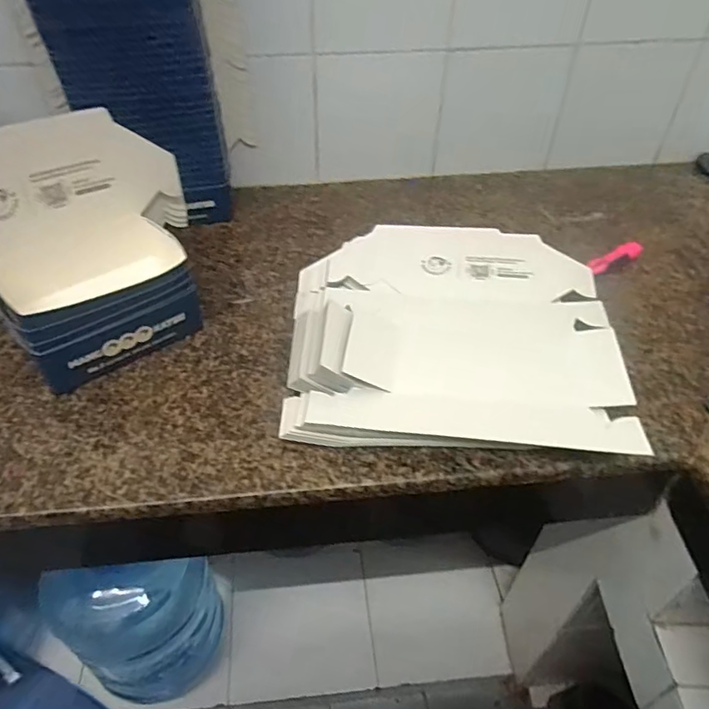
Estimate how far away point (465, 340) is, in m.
0.597
